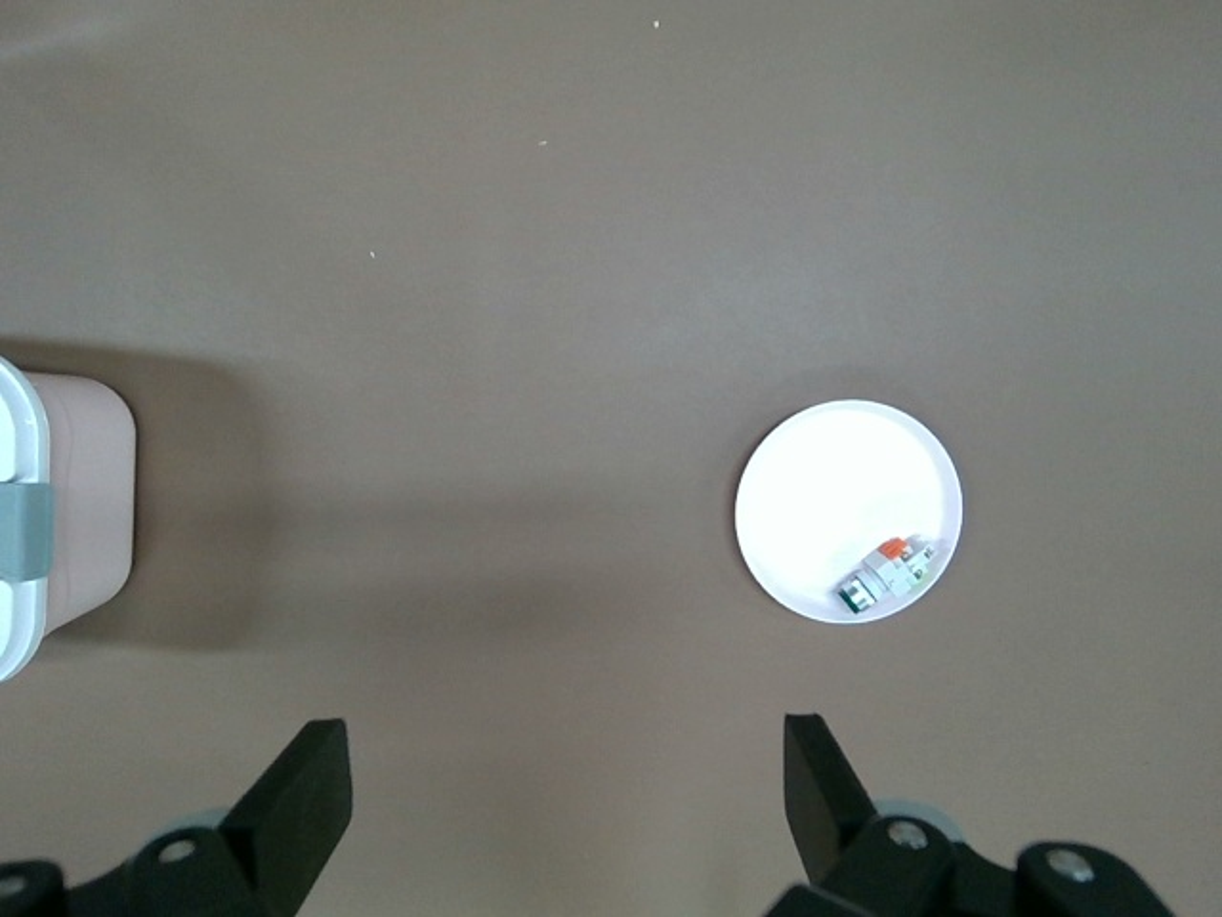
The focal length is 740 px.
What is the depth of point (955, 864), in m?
0.099
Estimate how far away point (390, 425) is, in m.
0.621
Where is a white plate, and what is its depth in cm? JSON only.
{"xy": [850, 476], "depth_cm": 61.3}
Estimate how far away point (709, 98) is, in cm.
58.9
